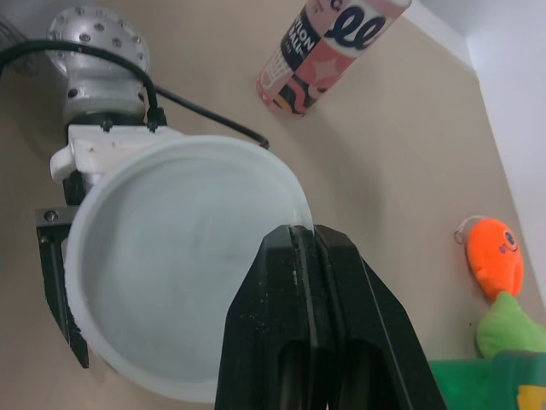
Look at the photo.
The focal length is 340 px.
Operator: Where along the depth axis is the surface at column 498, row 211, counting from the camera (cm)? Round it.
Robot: about 49 centimeters
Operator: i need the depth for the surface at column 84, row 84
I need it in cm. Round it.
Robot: about 19 centimeters
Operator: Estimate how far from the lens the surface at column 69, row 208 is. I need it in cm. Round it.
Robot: about 18 centimeters
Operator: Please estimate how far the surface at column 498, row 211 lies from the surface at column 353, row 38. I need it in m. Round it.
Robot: about 0.38 meters
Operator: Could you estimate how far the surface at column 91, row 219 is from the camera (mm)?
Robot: about 81 millimeters
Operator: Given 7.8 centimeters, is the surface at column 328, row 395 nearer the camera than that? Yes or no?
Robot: yes
